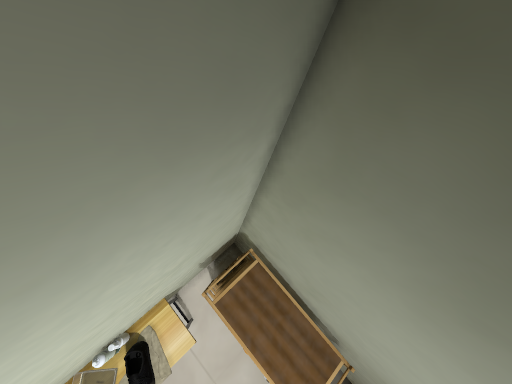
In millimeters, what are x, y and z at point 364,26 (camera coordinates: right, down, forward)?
(86, -131, 160)

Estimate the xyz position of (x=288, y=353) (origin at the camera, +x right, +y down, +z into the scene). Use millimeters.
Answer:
(144, 716, 896)

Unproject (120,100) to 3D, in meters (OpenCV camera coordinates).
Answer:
(-0.068, -0.046, 0.101)

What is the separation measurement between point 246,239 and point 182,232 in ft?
2.875

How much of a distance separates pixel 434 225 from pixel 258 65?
243 millimetres

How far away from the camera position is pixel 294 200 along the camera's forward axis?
0.434 m

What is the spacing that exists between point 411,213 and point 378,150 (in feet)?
0.282

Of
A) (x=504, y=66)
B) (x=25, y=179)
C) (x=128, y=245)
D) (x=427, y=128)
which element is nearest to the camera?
(x=25, y=179)

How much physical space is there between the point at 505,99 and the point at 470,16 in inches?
2.20

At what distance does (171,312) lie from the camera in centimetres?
109.6

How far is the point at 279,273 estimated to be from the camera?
42.59 inches

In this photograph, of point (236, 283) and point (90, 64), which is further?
point (236, 283)

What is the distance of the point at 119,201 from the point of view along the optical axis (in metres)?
0.165

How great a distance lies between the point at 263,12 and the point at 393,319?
0.559 metres

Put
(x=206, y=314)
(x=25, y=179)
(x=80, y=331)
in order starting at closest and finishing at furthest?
(x=25, y=179), (x=80, y=331), (x=206, y=314)

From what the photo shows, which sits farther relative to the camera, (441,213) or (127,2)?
(441,213)

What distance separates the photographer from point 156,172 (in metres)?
0.170

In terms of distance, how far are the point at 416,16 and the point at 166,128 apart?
185mm

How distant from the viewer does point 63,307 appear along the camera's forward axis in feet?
0.828

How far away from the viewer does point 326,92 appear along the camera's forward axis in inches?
8.69

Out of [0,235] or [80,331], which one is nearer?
[0,235]

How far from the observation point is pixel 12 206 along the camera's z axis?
104 mm

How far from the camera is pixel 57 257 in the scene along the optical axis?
165mm
